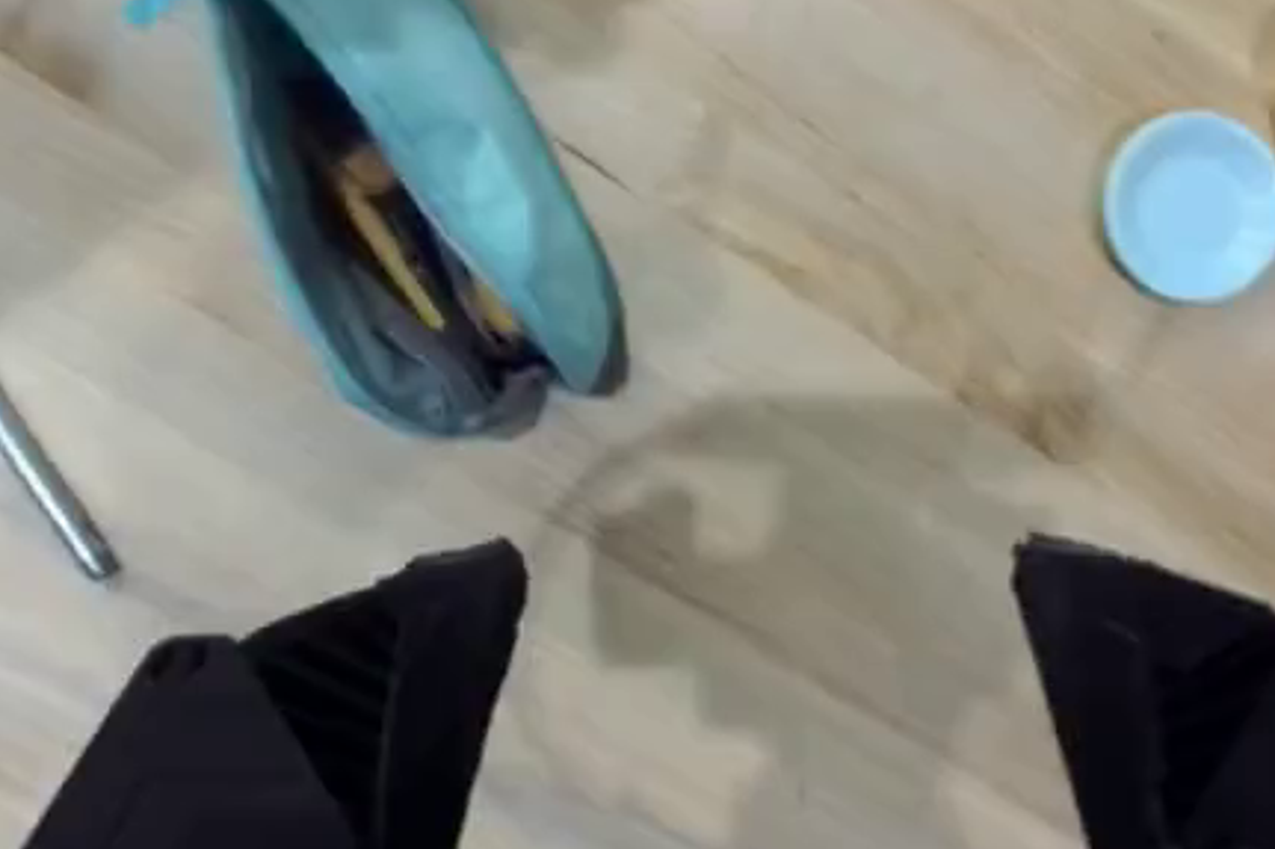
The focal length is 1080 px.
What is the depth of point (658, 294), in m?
0.45
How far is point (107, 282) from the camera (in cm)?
42.9
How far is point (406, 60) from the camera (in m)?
0.36
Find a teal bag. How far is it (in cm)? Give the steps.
Pixel: (371, 36)
Edges: (268, 249), (528, 108)
Apparent size = √((528 - 268)² + (249 - 108)²) = 296 px
True size ≈ 10.1 cm
Distance = focal length · true size / apparent size = 1080 · 10.1 / 296 = 36.9 cm
